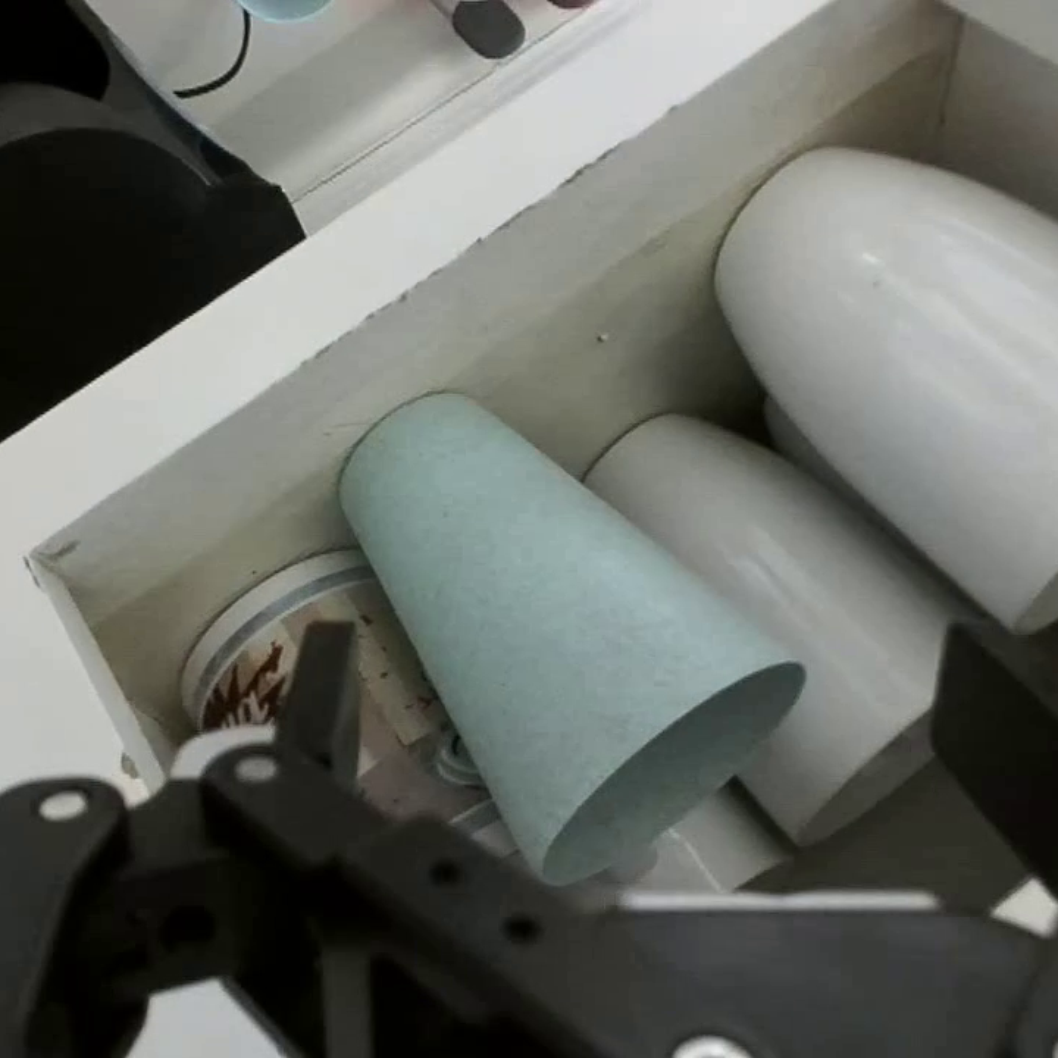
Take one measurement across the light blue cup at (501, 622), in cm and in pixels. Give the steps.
True size ≈ 14.0 cm
Edges: (340, 483), (702, 797)
Size in the image = √((702 - 340)² + (797 - 483)²) = 479 px
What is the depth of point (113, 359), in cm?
49.3
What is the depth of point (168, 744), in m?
0.360
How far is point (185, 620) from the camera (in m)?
0.334
